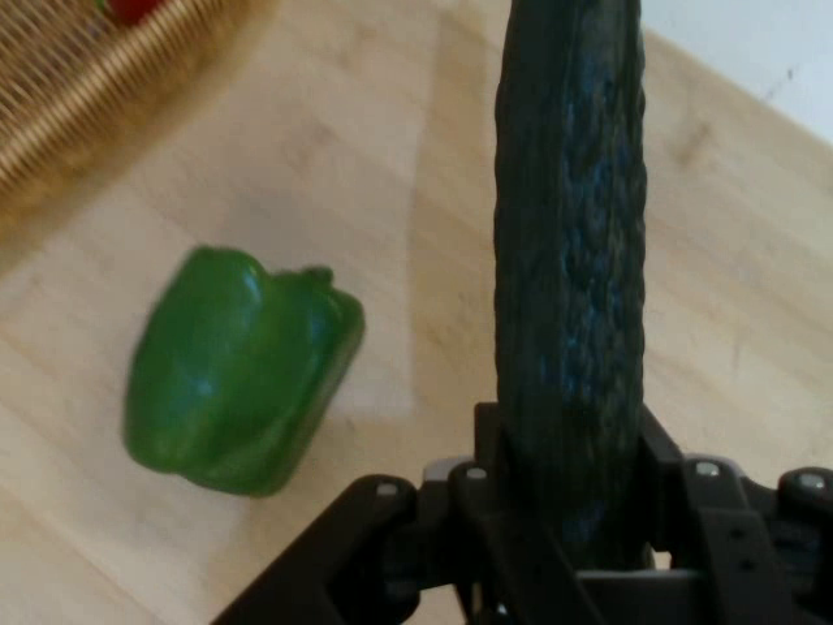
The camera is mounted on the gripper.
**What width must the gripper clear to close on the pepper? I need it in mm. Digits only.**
68

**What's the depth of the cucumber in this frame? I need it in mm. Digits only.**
143

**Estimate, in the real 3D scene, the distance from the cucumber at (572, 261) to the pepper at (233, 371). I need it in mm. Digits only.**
143

